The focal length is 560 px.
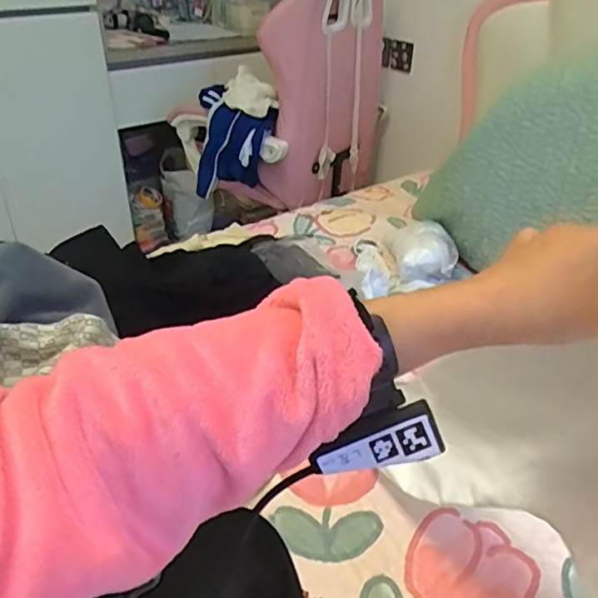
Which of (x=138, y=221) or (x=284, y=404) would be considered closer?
(x=284, y=404)

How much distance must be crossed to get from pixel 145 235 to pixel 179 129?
57.6 cm

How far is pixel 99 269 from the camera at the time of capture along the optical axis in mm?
996

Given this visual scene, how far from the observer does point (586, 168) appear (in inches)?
34.85

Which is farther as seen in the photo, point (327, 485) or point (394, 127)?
point (394, 127)

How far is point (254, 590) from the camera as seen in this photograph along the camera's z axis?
0.481m

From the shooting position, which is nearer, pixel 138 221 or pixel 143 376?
pixel 143 376

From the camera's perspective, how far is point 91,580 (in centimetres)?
23.0

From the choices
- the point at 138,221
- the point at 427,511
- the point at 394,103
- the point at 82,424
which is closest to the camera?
the point at 82,424

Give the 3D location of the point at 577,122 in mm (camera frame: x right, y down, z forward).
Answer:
(437, -277, 880)

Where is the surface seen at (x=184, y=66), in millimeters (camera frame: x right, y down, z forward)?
(-377, -767, 1848)

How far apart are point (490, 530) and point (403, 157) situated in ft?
4.849

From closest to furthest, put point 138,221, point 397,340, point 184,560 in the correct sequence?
point 397,340, point 184,560, point 138,221

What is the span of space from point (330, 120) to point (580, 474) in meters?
1.384

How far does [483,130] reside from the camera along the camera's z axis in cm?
98.4

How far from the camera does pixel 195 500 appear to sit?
0.274 meters

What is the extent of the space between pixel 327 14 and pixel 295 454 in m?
1.424

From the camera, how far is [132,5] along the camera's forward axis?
225.2 cm

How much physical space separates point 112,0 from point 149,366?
7.571ft

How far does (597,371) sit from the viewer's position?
0.398 metres

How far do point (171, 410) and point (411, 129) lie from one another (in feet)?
5.888

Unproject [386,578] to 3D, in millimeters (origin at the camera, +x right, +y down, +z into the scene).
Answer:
(99, 316, 634)

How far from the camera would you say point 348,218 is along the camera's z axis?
1.303m
